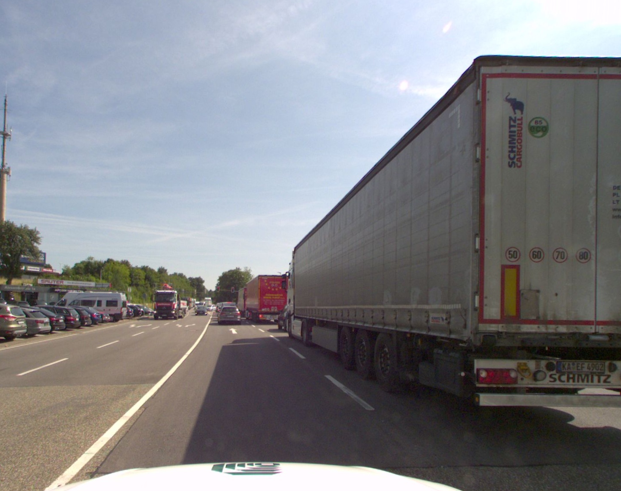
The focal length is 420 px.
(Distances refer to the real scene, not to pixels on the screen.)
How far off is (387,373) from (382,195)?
3.03 metres

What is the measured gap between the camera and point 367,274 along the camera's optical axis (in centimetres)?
828

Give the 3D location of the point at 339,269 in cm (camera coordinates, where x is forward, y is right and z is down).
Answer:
(1050, 65, 60)

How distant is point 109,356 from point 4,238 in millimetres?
74893

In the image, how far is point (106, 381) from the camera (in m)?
7.85

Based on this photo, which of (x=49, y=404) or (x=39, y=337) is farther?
(x=39, y=337)

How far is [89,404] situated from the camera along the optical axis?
586 cm

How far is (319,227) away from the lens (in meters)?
13.0

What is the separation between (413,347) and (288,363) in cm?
477

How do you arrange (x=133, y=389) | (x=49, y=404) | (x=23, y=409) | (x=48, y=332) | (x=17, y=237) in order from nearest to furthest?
(x=23, y=409) < (x=49, y=404) < (x=133, y=389) < (x=48, y=332) < (x=17, y=237)

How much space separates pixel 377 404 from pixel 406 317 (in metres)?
1.35

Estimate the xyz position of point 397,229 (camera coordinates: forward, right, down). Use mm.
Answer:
(6913, 1300, -220)

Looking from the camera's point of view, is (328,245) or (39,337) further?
(39,337)

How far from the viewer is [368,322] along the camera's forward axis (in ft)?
26.7

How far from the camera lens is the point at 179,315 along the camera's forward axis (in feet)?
146

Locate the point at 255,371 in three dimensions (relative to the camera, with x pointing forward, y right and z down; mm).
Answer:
(9366, -1282, 2880)

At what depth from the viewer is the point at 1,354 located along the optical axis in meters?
12.2

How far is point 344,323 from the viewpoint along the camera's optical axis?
9951mm

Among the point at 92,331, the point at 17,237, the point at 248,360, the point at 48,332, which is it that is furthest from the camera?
the point at 17,237

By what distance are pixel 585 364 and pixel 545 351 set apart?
1.47 meters

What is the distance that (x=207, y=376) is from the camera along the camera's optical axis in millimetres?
8489

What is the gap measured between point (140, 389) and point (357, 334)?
4.62m

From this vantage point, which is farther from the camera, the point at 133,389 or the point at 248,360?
the point at 248,360
